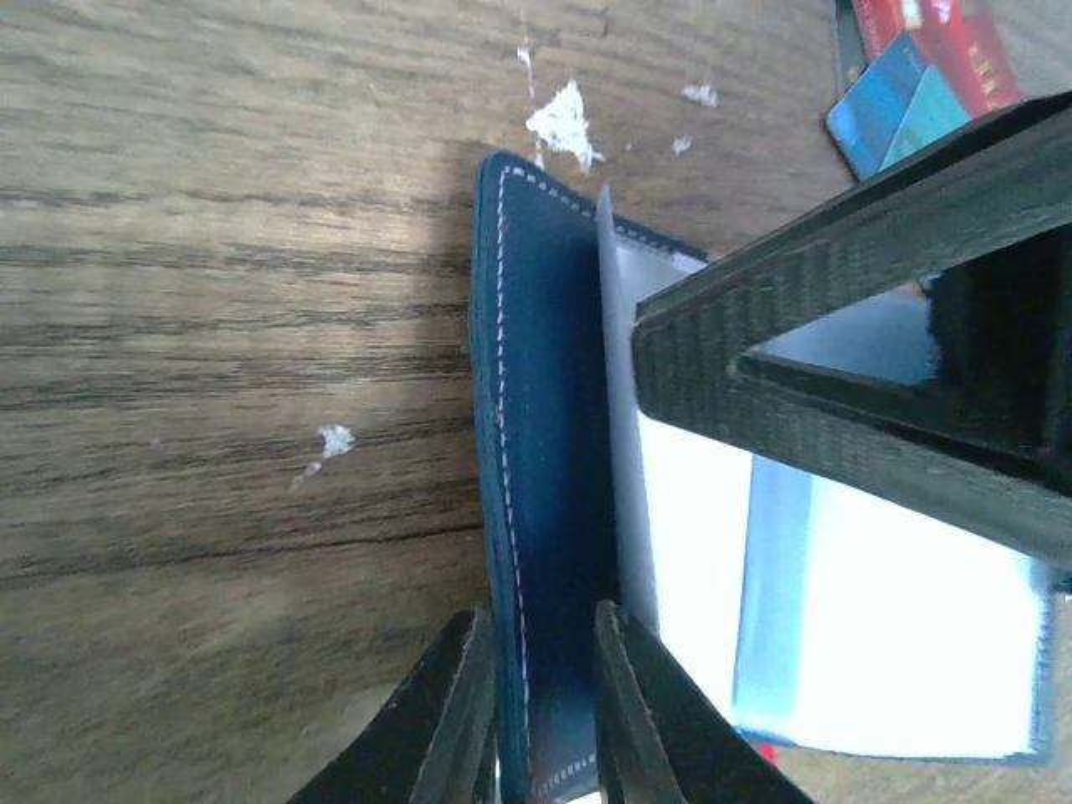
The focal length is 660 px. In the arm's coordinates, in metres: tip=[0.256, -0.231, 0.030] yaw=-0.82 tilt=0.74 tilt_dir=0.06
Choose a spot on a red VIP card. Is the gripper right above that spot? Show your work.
Red VIP card: pixel (962, 46)
Going straight down, the gripper lands at: (528, 639)
Error right in the image: about 0.169 m
Error up in the image: about 0.164 m
Image right, in the arm's axes = (cos(yaw), sin(yaw)) = (cos(-0.82), sin(-0.82)) = (0.682, -0.731)
Image up, in the arm's axes = (-sin(yaw), cos(yaw)) = (0.731, 0.682)
Move = error right * image right + error up * image up = 0.169 * (0.682, -0.731) + 0.164 * (0.731, 0.682) = (0.235, -0.012) m
Target = tip + move = (0.256, -0.231) + (0.235, -0.012) = (0.491, -0.243) m
Length of the move = sqrt(0.235^2 + (-0.012)^2) = 0.235 m
Lined up (within 0.02 m)? 0.235 >= 0.02, so no
